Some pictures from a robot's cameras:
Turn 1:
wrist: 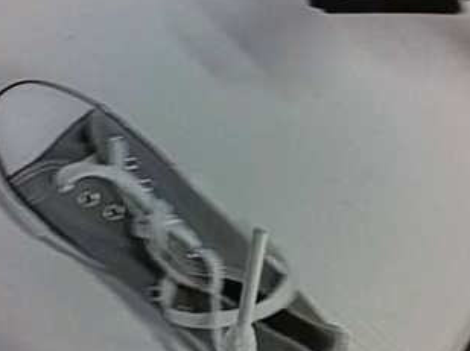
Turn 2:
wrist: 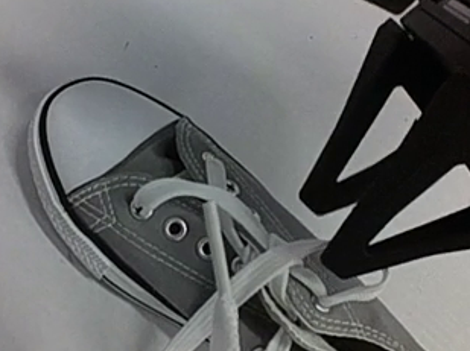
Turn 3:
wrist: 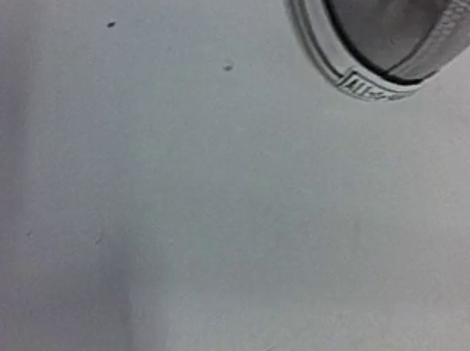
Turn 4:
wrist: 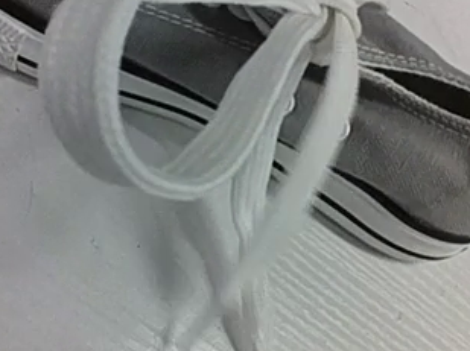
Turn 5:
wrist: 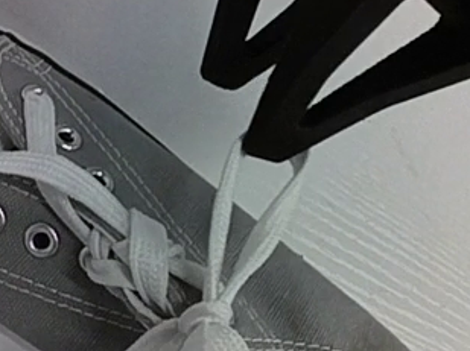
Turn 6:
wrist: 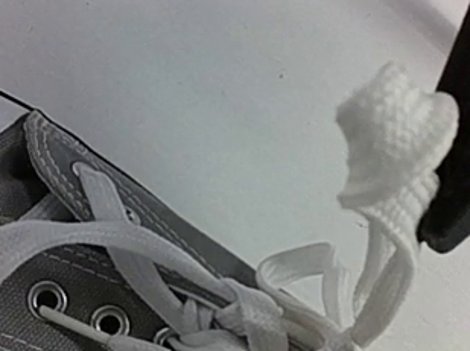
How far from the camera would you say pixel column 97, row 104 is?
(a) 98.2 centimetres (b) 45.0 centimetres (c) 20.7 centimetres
(c) 20.7 centimetres
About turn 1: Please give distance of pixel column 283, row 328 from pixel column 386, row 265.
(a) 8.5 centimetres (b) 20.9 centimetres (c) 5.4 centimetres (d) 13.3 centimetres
(d) 13.3 centimetres
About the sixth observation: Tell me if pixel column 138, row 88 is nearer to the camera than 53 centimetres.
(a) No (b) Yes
(b) Yes
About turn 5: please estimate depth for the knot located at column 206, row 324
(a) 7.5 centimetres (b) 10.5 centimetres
(b) 10.5 centimetres
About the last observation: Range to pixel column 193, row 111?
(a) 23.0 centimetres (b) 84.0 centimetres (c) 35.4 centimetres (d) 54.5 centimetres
(a) 23.0 centimetres
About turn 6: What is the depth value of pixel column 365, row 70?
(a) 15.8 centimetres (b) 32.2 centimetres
(b) 32.2 centimetres
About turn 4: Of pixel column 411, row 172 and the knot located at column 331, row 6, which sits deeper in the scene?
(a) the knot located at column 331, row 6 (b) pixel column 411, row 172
(b) pixel column 411, row 172
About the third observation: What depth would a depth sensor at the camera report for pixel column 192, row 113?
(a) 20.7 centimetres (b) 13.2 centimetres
(a) 20.7 centimetres
